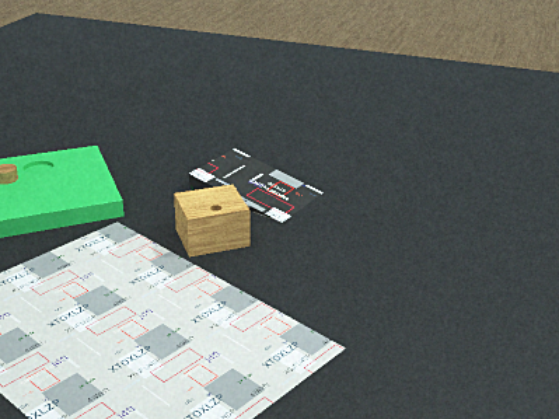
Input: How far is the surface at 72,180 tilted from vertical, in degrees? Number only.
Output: 90
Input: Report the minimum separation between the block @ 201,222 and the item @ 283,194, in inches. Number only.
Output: 1
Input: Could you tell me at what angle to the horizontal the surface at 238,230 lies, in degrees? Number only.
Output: 90
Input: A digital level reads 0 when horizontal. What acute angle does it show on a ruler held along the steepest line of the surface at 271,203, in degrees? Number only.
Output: 10
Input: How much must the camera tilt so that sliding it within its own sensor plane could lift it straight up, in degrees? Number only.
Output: 29
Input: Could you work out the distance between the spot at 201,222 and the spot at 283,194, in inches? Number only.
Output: 6
